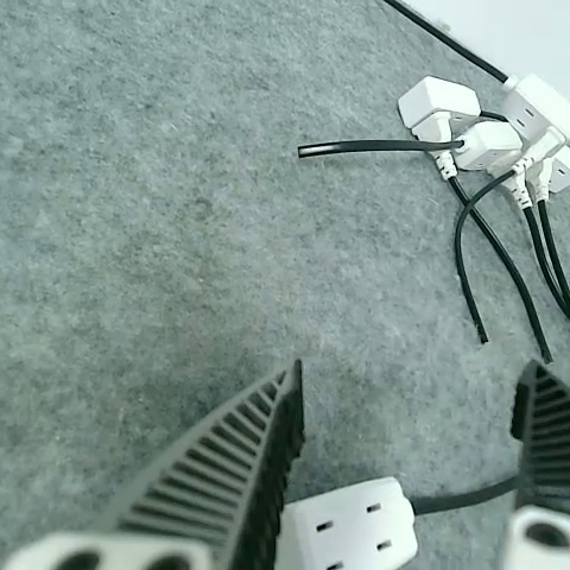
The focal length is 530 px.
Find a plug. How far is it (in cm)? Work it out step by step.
Position in the image: (533, 106)
Edge pixels: (505, 82), (567, 141)
Size in the image = √((567 − 505)² + (141 − 82)²) = 86 px
Physical size ≈ 5.6 cm
Distance = focal length × physical size / size in the image = 530 × 5.6 / 86 = 34.5 cm
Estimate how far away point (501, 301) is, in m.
0.319
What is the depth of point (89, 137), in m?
0.206
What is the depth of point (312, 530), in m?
0.165
